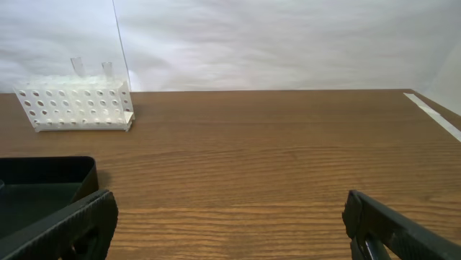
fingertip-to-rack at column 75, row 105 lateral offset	30 cm left
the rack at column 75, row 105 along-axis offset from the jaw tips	29 cm
